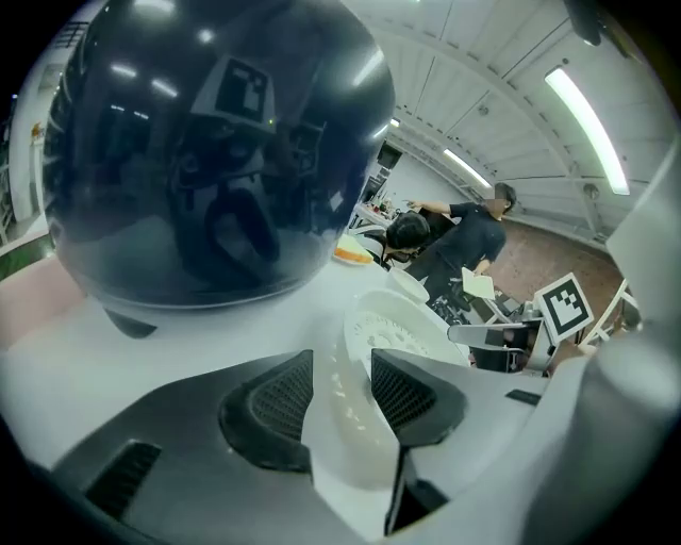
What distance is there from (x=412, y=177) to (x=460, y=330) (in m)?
4.814

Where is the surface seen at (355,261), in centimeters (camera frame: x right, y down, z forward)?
(3.1, -2.3, 34.0)

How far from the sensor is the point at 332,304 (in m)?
0.225

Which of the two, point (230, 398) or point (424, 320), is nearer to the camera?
point (230, 398)

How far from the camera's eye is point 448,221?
3.833 m

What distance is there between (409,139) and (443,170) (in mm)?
1214

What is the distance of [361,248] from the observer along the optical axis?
1.273 feet

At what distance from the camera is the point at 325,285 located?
9.90 inches

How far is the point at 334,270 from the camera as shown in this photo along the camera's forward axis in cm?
30.5

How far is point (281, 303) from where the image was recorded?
17.9cm

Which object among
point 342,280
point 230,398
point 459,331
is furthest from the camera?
point 342,280

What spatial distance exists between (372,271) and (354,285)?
0.371 ft

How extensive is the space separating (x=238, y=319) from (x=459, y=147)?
13.436ft

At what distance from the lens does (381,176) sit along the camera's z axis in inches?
156.71

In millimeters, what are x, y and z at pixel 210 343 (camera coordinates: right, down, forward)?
(-110, 60, 106)

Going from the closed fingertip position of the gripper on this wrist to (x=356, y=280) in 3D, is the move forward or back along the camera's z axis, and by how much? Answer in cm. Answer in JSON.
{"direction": "forward", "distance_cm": 21.1}

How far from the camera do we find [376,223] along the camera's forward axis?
1.756 metres

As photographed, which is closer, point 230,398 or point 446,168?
point 230,398

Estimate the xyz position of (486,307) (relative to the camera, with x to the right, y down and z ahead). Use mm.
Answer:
(2506, 607, 2181)

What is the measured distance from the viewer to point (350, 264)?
0.357m

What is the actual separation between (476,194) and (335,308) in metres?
5.231

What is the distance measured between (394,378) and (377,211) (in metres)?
2.304

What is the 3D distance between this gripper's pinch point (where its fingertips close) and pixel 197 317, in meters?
0.139

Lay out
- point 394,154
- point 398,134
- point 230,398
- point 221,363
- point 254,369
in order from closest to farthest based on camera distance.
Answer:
point 230,398 < point 254,369 < point 221,363 < point 398,134 < point 394,154

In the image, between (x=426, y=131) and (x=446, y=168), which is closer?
(x=426, y=131)

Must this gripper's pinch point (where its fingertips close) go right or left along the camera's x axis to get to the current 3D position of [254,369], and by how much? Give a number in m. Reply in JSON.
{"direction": "left", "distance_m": 0.052}

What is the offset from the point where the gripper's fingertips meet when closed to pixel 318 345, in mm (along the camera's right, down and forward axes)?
(-32, 25, 51)
